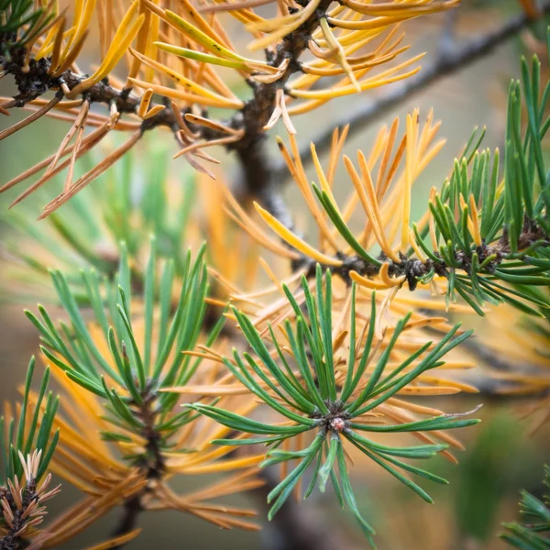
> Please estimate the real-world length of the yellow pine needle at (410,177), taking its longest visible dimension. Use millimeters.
38 mm.
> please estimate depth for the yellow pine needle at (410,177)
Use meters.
0.208 m.
